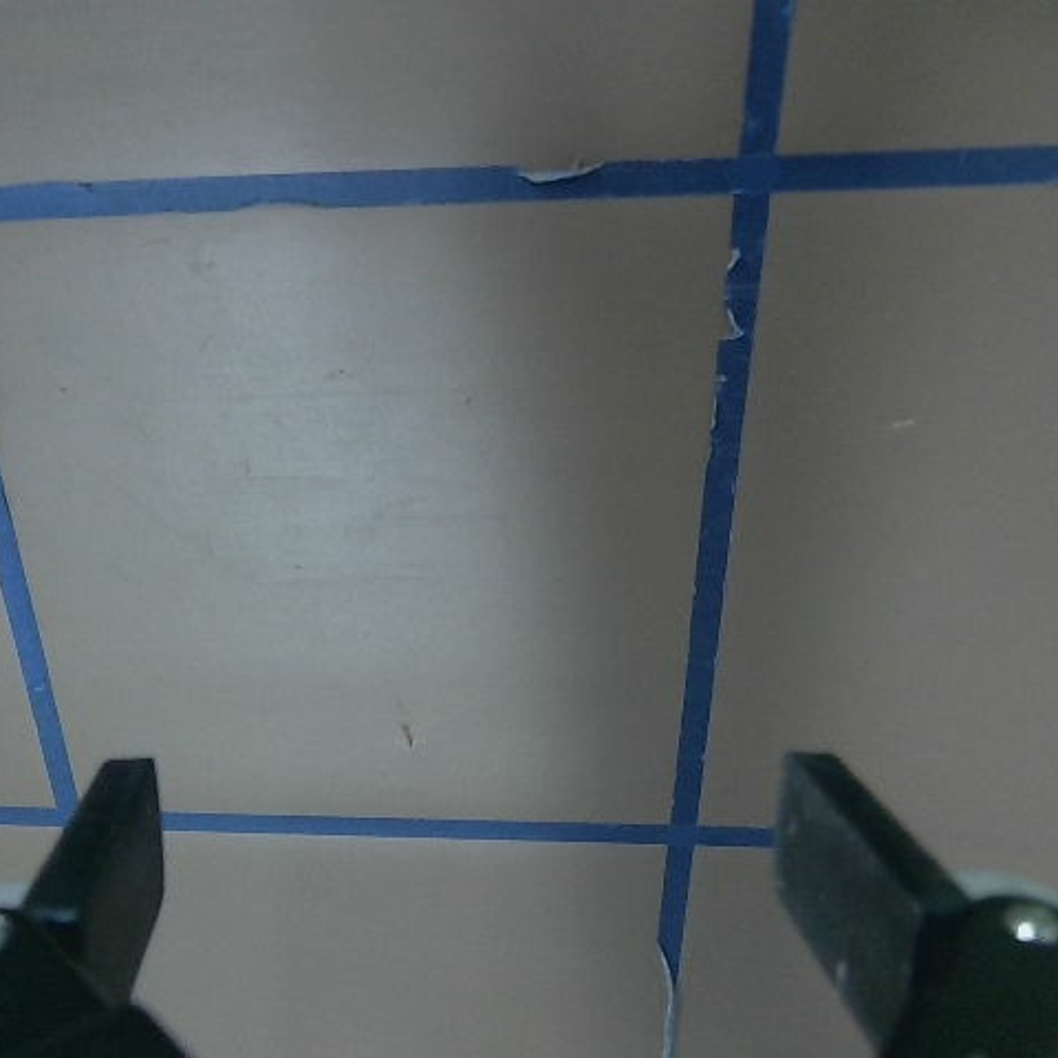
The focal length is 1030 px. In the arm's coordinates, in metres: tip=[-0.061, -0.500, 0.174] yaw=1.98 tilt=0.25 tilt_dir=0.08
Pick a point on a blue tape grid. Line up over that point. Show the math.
Blue tape grid: pixel (759, 175)
Where the gripper would land: (487, 406)
Gap right in the image ≈ 0.073 m
Gap up in the image ≈ 0.067 m
Image right, in the arm's axes = (cos(yaw), sin(yaw)) = (cos(1.98), sin(1.98)) = (-0.398, 0.917)
Image up, in the arm's axes = (-sin(yaw), cos(yaw)) = (-0.917, -0.398)
Move = gap right × image right + gap up × image up = 0.073 × (-0.398, 0.917) + 0.067 × (-0.917, -0.398) = (-0.090, 0.040) m
Goal = tip + move = (-0.061, -0.500) + (-0.090, 0.040) = (-0.151, -0.460) m
Distance to move = √((-0.090)² + 0.040²) = 0.098 m
Lined up to begin with (within 0.02 m)? 0.098 ≥ 0.02, so no
